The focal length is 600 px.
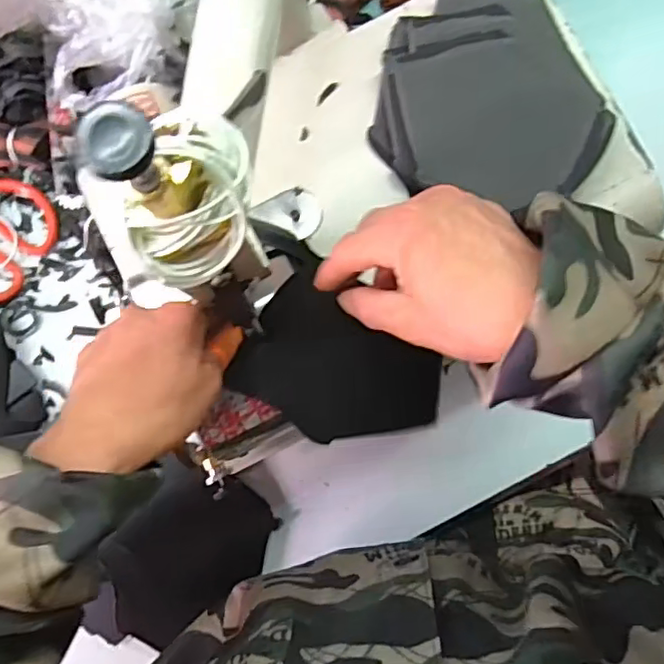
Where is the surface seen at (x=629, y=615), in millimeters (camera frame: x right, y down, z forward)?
(166, 159, 343)

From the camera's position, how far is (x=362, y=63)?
15.83 inches

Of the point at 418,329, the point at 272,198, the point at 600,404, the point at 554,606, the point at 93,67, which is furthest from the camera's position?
the point at 93,67

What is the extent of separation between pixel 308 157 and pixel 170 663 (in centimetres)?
36.2

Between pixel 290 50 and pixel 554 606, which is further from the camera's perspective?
pixel 290 50

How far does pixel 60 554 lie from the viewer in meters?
0.247

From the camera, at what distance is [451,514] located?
535 mm

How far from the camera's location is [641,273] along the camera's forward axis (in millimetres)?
276

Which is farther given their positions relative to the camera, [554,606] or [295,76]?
[295,76]

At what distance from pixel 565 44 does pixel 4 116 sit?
0.455 m

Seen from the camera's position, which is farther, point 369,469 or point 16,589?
point 369,469

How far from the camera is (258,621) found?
377 millimetres

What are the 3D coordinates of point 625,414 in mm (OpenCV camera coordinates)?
(116, 33, 243)

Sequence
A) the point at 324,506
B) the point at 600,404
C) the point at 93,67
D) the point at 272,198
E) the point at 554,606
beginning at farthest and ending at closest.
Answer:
1. the point at 324,506
2. the point at 93,67
3. the point at 272,198
4. the point at 554,606
5. the point at 600,404

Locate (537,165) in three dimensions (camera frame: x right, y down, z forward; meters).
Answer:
(0.125, -0.101, 0.370)

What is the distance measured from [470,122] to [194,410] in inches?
9.50

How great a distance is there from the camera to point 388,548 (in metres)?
0.437

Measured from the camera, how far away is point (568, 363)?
238 mm

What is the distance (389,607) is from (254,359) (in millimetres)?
172

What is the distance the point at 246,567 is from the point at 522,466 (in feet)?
0.828

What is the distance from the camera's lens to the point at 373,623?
0.349 meters

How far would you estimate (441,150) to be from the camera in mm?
377

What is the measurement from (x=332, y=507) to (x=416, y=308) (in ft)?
0.970
